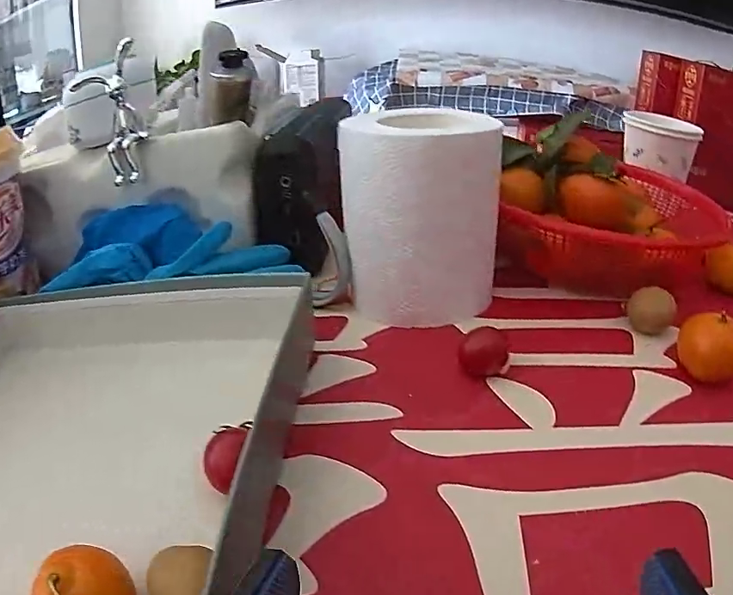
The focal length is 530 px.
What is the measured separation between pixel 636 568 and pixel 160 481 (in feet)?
0.567

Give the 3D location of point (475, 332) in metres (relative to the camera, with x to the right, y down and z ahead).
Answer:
(0.046, 0.015, 0.223)

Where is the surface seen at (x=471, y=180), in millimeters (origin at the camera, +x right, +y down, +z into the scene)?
(45, -54, 233)

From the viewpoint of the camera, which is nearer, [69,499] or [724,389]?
[69,499]

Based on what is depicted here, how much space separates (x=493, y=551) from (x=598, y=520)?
3.9 centimetres

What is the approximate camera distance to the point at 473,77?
1439 millimetres

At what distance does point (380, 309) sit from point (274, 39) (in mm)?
1786

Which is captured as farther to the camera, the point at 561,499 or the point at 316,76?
the point at 316,76

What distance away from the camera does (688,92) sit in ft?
3.893

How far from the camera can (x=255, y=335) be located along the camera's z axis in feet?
0.838

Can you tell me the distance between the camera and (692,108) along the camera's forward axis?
1.170 metres

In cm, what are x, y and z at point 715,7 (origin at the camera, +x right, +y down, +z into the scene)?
(111.2, -112.3, 137.1)

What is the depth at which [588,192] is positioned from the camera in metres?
0.263

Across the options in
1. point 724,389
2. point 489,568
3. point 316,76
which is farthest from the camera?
point 316,76

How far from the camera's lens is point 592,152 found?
11.39 inches

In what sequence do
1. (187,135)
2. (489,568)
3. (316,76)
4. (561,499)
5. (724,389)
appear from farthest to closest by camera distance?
(316,76) > (187,135) > (724,389) > (561,499) > (489,568)

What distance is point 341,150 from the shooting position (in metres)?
0.248

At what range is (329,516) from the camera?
0.168m

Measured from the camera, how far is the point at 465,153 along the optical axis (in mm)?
225

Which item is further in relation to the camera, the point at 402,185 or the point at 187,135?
the point at 187,135

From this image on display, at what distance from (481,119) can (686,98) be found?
1.330m

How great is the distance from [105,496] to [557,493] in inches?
6.73

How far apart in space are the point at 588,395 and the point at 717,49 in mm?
1980
